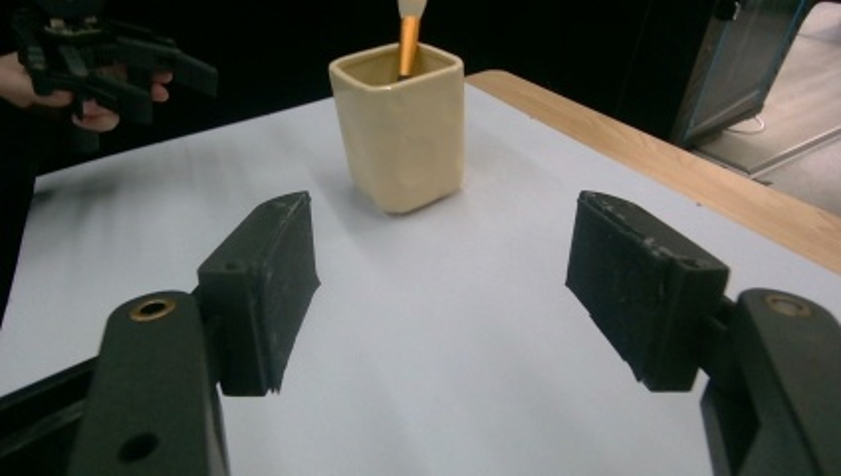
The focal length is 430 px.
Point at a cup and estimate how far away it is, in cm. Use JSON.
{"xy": [401, 129], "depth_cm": 30.4}
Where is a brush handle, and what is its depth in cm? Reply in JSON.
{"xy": [409, 40], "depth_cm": 34.3}
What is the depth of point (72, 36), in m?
0.322
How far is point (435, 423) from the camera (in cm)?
22.0
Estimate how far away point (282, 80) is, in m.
1.062
